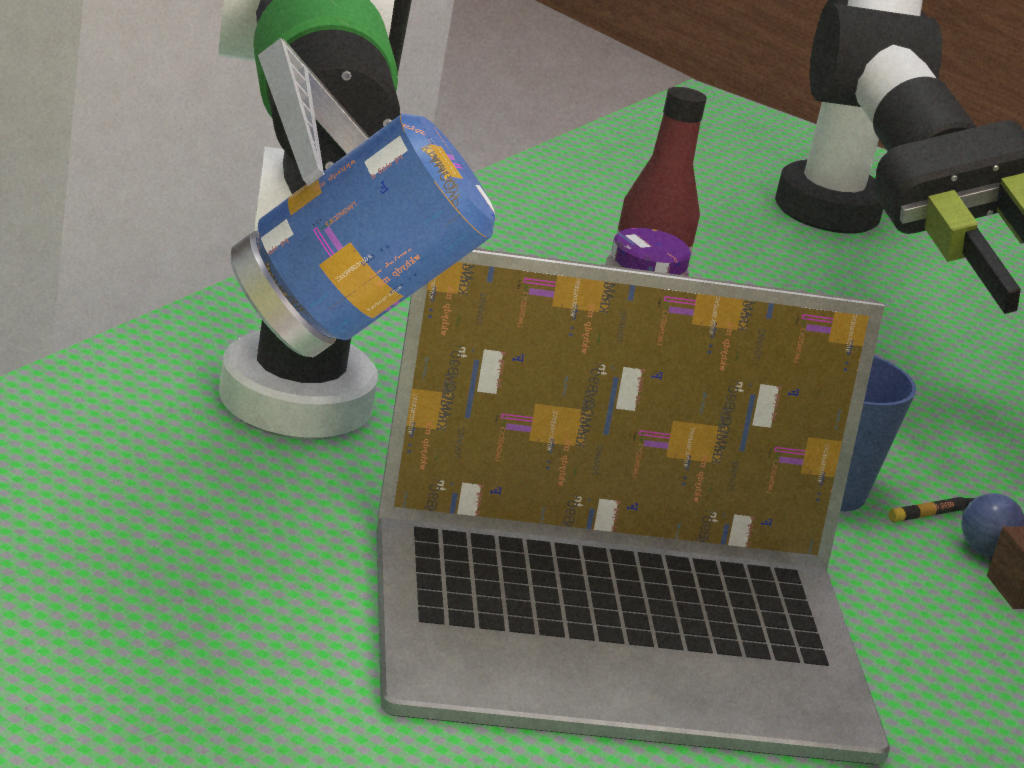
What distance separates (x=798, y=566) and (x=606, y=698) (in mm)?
235

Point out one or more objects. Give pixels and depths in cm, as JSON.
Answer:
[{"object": "laptop", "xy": [624, 508], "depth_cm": 147.0}, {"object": "ball", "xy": [989, 520], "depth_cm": 155.3}]

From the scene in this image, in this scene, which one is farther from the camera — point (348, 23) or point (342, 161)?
point (348, 23)

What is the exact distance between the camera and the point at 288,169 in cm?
148.0

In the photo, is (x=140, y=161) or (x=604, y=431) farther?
(x=140, y=161)

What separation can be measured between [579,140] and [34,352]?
864 mm

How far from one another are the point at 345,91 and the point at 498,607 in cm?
41.0

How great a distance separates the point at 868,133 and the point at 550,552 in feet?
2.52

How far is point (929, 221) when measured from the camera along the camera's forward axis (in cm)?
164.8

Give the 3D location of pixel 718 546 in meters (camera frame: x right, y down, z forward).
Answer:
(0.140, 0.110, 1.486)

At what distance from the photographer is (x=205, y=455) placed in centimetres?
151.1

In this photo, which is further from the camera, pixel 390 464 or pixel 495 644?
pixel 390 464

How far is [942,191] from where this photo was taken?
164.9 cm

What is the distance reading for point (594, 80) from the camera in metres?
4.69

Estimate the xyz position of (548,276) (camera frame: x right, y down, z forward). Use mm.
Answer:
(24, -69, 1416)

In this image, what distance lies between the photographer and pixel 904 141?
168.7 centimetres

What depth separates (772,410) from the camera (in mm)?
1459

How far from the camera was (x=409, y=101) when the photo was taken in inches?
126.15
